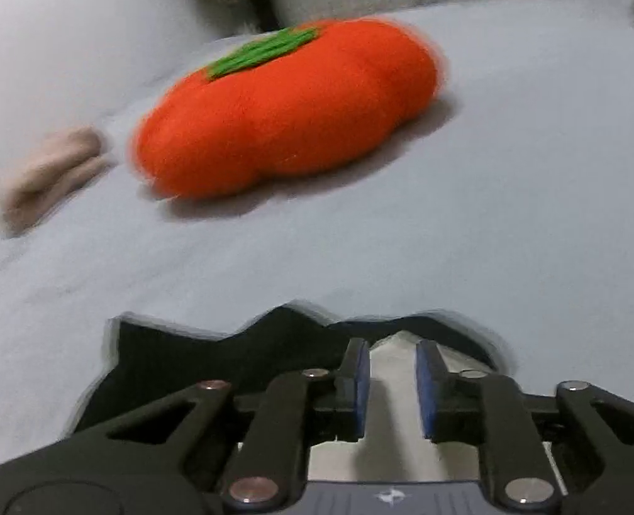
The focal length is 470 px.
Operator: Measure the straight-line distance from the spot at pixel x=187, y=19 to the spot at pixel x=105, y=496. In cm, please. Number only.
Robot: 268.5
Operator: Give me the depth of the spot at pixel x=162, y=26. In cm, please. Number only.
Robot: 213.9
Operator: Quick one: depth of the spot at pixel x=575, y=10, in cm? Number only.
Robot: 77.6
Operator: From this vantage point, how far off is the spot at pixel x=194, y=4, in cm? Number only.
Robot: 229.1
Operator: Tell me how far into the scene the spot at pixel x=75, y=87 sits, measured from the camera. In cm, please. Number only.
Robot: 177.7
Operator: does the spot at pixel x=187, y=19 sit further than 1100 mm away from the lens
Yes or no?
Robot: yes
